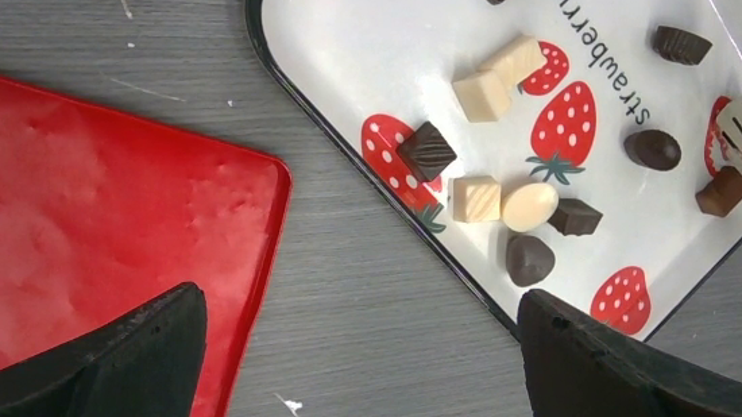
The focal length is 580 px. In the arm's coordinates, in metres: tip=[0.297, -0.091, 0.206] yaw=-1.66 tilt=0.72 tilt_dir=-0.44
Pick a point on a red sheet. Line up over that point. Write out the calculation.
Red sheet: pixel (2, 224)
Where the gripper would land: (266, 193)
Error right in the picture ≈ -0.134 m
Error up in the picture ≈ -0.010 m
Picture right, in the arm's axes = (cos(yaw), sin(yaw)) = (cos(-1.66), sin(-1.66)) = (-0.089, -0.996)
Picture up, in the arm's axes = (-sin(yaw), cos(yaw)) = (0.996, -0.089)
Move = error right × picture right + error up × picture up = -0.134 × (-0.089, -0.996) + (-0.010) × (0.996, -0.089) = (0.002, 0.134) m
Target = tip + move = (0.297, -0.091) + (0.002, 0.134) = (0.299, 0.043) m
Length of the move = √(0.002² + 0.134²) = 0.134 m
Already lined up (within 0.02 m)? 0.134 ≥ 0.02, so no
